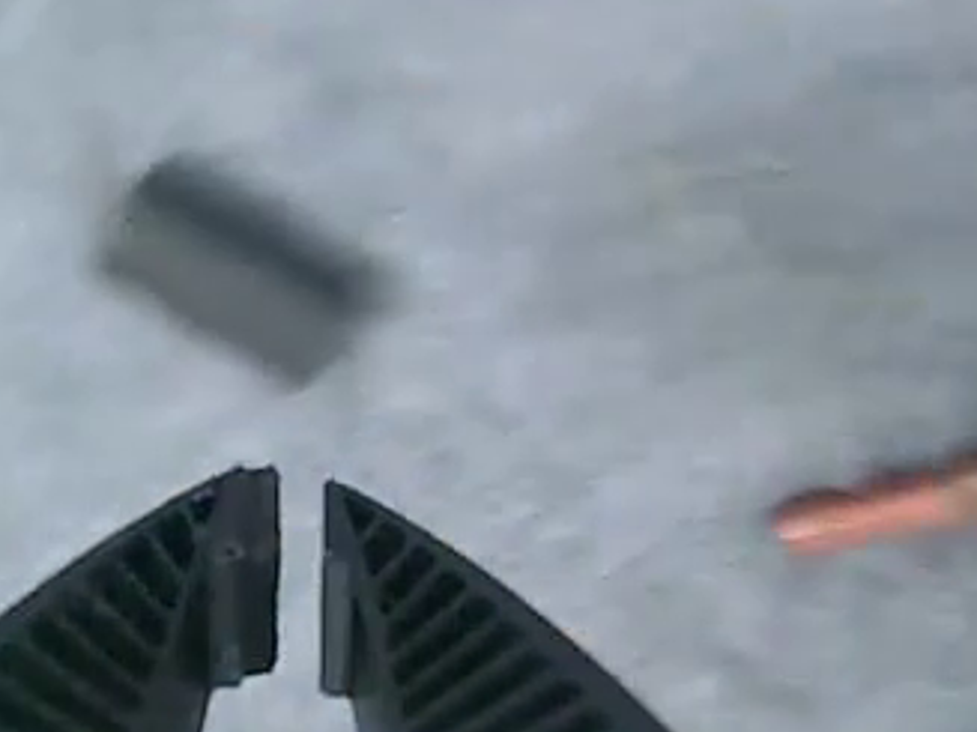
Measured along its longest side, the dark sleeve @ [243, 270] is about 4 centimetres.
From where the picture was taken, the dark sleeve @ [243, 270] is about 19 centimetres away.
